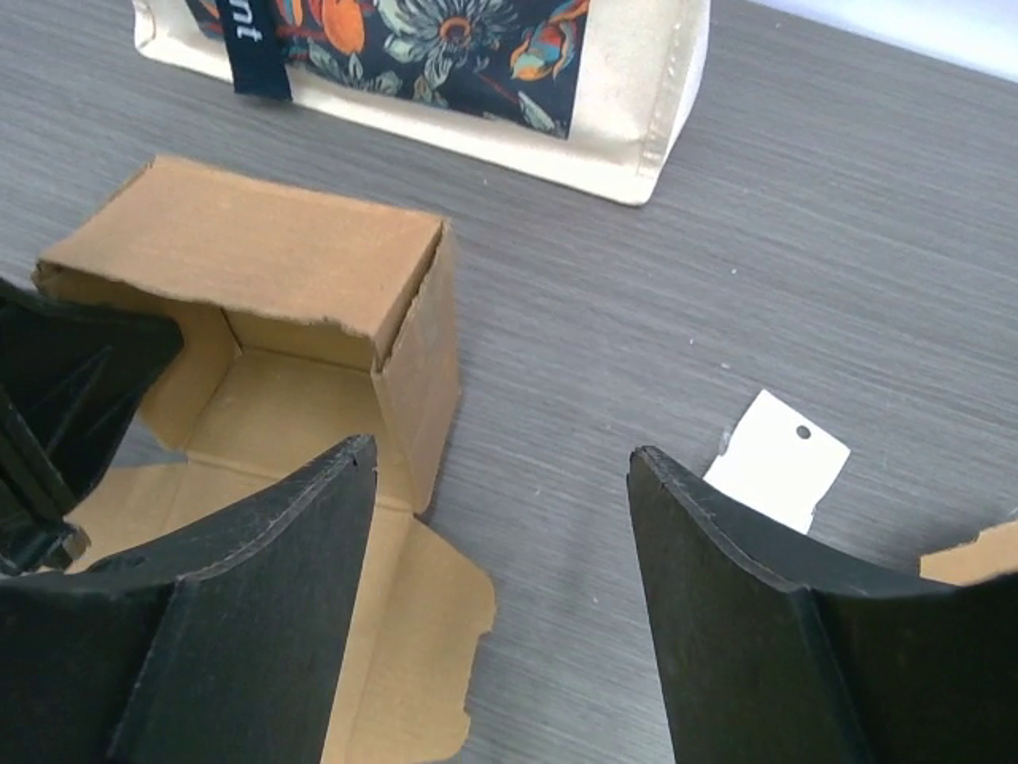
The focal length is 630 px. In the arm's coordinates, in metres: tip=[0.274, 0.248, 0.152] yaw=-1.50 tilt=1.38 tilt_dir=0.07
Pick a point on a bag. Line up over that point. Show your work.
Bag: at (563, 91)
Going straight down, the gripper lands at: (488, 576)
Gap right in the picture ≈ 0.033 m
Gap up in the picture ≈ 0.236 m
Picture right, in the arm's axes = (cos(yaw), sin(yaw)) = (cos(-1.50), sin(-1.50)) = (0.071, -0.997)
Picture up, in the arm's axes = (-sin(yaw), cos(yaw)) = (0.997, 0.071)
Move = gap right × picture right + gap up × picture up = 0.033 × (0.071, -0.997) + 0.236 × (0.997, 0.071) = (0.238, -0.016) m
New position = tip + move = (0.274, 0.248) + (0.238, -0.016) = (0.512, 0.232) m
Distance to move = √(0.238² + (-0.016)²) = 0.239 m
Lined up to begin with (within 0.02 m)? 0.239 ≥ 0.02, so no
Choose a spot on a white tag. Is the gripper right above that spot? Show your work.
White tag: at (780, 465)
Going straight down, the gripper lands at: (488, 576)
Gap right in the picture ≈ 0.140 m
Gap up in the picture ≈ 0.054 m
Picture right, in the arm's axes = (cos(yaw), sin(yaw)) = (cos(-1.50), sin(-1.50)) = (0.071, -0.997)
Picture up, in the arm's axes = (-sin(yaw), cos(yaw)) = (0.997, 0.071)
Move = gap right × picture right + gap up × picture up = 0.140 × (0.071, -0.997) + 0.054 × (0.997, 0.071) = (0.064, -0.136) m
New position = tip + move = (0.274, 0.248) + (0.064, -0.136) = (0.338, 0.112) m
Distance to move = √(0.064² + (-0.136)²) = 0.150 m
Lined up (within 0.02 m)? 0.150 ≥ 0.02, so no
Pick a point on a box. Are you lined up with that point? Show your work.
Box: at (312, 306)
Going straight down, the gripper lands at: (488, 576)
Gap right in the picture ≈ -0.053 m
Gap up in the picture ≈ 0.047 m
Picture right, in the arm's axes = (cos(yaw), sin(yaw)) = (cos(-1.50), sin(-1.50)) = (0.071, -0.997)
Picture up, in the arm's axes = (-sin(yaw), cos(yaw)) = (0.997, 0.071)
Move = gap right × picture right + gap up × picture up = -0.053 × (0.071, -0.997) + 0.047 × (0.997, 0.071) = (0.043, 0.056) m
New position = tip + move = (0.274, 0.248) + (0.043, 0.056) = (0.317, 0.304) m
Distance to move = √(0.043² + 0.056²) = 0.071 m
Lined up (within 0.02 m)? 0.071 ≥ 0.02, so no
